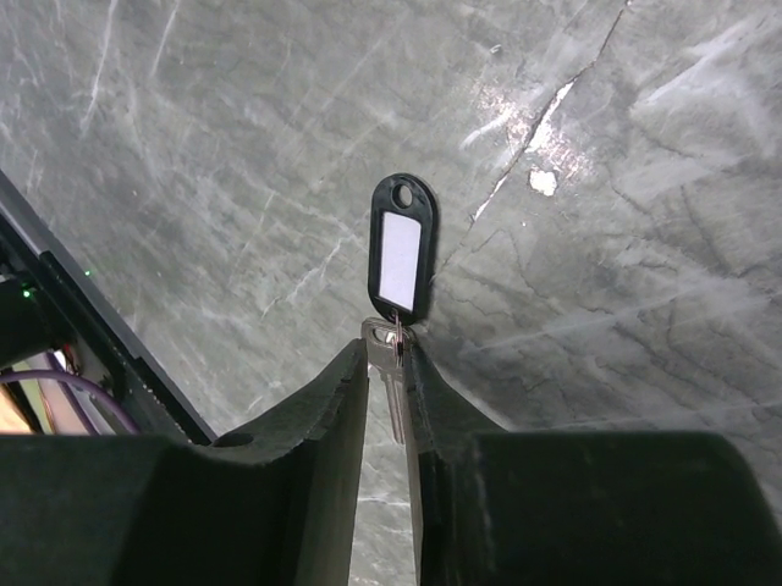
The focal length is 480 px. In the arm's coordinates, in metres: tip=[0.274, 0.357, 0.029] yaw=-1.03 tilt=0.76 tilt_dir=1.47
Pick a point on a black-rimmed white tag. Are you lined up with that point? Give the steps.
Black-rimmed white tag: pixel (403, 225)
Where the gripper would land if lowered vertically: (402, 336)
Offset right in the image ≈ 0.002 m
Offset up in the image ≈ 0.038 m
Image right, in the arm's axes = (cos(yaw), sin(yaw)) = (cos(-1.03), sin(-1.03)) = (0.515, -0.857)
Image up, in the arm's axes = (-sin(yaw), cos(yaw)) = (0.857, 0.515)
Move = offset right × image right + offset up × image up = 0.002 × (0.515, -0.857) + 0.038 × (0.857, 0.515) = (0.034, 0.018) m
New position = tip + move = (0.274, 0.357) + (0.034, 0.018) = (0.308, 0.375) m
Distance to move = √(0.034² + 0.018²) = 0.038 m
Lined up (within 0.02 m)? 0.038 ≥ 0.02, so no
